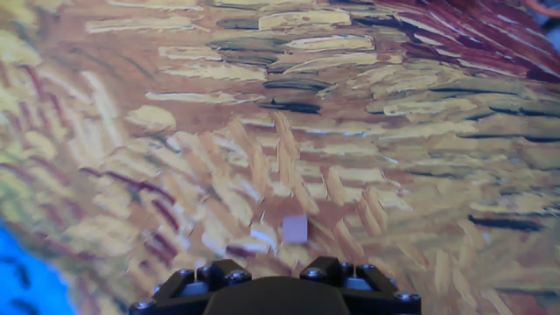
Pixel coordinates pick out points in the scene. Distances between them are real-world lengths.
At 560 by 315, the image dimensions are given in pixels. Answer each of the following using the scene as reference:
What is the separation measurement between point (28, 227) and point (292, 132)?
22.4 cm

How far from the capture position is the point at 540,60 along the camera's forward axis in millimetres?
319

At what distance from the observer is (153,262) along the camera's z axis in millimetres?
318

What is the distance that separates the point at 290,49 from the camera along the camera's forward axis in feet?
1.04

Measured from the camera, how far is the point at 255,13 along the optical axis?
315mm

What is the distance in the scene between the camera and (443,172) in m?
0.32

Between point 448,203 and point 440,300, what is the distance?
79 millimetres

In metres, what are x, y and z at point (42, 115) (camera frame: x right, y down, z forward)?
(-0.190, -0.030, 0.315)

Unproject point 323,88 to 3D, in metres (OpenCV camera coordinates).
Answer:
(0.033, -0.052, 0.317)

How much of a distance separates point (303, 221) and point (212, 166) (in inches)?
3.36

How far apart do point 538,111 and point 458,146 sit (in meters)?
0.07

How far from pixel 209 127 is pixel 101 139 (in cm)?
8.6

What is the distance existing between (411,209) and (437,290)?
69 mm

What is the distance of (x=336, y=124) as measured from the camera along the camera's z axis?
31.8 centimetres

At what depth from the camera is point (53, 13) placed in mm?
313

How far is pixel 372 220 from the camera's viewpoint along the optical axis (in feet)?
1.05

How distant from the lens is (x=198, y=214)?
31.8 centimetres

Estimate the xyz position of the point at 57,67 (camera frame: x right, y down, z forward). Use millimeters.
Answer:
(-178, -68, 314)
